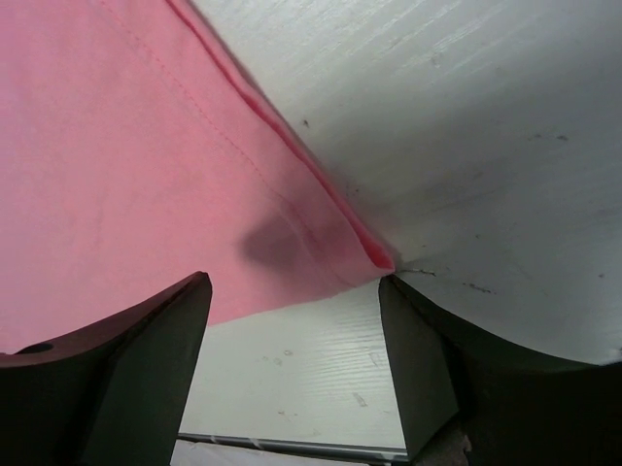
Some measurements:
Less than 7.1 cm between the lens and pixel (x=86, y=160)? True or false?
False
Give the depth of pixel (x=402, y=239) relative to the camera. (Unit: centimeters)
13 cm.
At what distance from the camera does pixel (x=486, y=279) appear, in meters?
That's 0.13 m.
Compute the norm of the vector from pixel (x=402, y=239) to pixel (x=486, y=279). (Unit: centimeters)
Looks like 3 cm.
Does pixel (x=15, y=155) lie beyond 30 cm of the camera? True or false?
False
